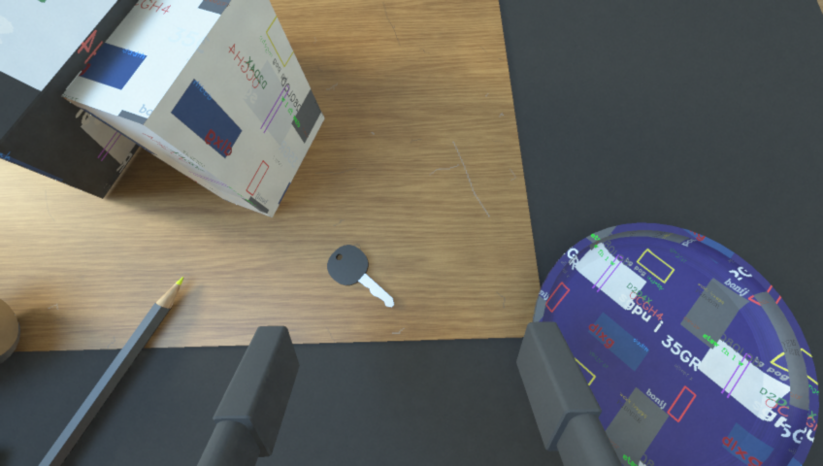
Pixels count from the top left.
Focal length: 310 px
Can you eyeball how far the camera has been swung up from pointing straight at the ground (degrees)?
17

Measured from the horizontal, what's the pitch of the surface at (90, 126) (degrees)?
51

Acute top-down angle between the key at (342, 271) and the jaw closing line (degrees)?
42

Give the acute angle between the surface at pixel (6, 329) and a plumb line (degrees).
0

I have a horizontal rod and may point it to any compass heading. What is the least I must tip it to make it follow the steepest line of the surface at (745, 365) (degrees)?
0

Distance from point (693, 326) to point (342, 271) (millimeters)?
195

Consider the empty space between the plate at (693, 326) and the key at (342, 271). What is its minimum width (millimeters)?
75

